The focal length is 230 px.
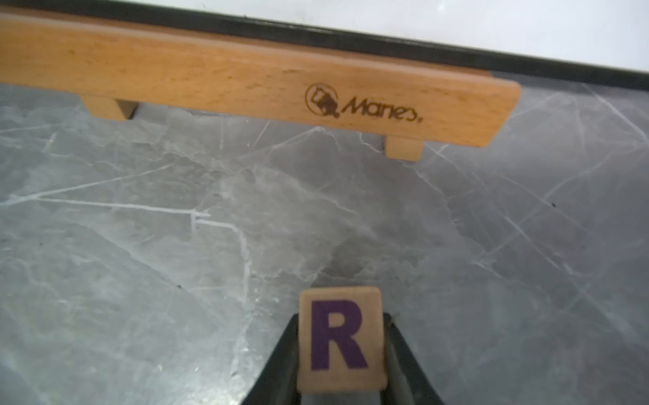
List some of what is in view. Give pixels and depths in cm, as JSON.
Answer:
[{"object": "grey table", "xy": [140, 245], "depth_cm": 11.0}]

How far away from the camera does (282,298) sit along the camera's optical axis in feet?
0.352

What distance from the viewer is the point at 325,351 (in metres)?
0.072

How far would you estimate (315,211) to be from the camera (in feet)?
0.379

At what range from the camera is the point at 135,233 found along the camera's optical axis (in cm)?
11.1

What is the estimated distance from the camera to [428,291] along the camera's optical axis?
0.110 m

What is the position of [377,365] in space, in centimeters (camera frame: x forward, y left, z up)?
(7.1, -1.4, -4.9)

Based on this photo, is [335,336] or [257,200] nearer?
[335,336]

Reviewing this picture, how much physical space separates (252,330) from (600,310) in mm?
168

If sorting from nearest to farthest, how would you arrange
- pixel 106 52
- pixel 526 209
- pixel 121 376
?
pixel 106 52
pixel 121 376
pixel 526 209

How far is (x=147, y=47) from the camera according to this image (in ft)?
0.220

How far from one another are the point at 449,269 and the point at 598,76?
8.7 centimetres

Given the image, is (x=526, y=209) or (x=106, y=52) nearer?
(x=106, y=52)

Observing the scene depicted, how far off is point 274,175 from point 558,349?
0.157 meters

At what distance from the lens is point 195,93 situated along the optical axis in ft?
0.243

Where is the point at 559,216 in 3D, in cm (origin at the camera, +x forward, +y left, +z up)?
(11.9, -11.8, -0.9)

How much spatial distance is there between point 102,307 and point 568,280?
223 millimetres

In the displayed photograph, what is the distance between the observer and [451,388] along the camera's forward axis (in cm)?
10.2
